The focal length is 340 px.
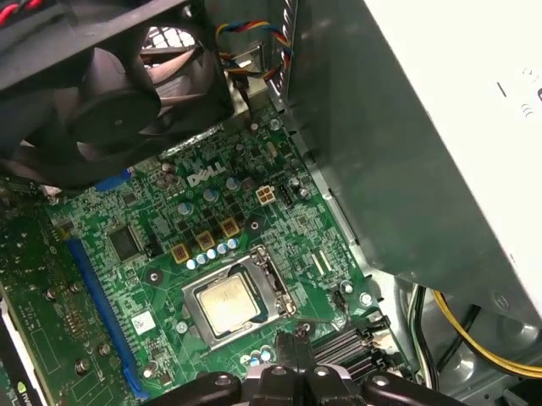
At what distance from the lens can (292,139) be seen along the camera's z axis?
9.10 inches

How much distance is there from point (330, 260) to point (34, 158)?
173 mm

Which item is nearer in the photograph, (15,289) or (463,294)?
(463,294)

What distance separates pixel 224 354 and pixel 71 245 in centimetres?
12.2

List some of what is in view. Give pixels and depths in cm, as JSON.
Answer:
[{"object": "cpu", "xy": [227, 303], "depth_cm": 21.7}, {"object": "black fan", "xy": [111, 94], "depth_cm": 11.6}]

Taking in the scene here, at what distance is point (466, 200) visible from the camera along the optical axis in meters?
0.09

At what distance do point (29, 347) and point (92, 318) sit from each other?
5.2 centimetres

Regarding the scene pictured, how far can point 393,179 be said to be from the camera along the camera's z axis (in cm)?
12.9

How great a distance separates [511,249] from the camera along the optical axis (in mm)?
85

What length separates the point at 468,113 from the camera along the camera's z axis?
0.09 metres

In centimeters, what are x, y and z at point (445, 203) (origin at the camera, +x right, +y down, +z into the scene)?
(5.3, -0.1, 10.1)

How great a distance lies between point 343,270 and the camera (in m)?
0.23

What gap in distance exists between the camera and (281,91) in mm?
230

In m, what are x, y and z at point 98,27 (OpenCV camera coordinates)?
(-0.045, -0.047, 0.087)

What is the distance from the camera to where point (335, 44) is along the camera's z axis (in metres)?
0.12

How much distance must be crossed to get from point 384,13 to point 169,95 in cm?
10.9

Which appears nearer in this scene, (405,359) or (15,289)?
(15,289)

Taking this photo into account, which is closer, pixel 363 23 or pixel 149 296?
pixel 363 23
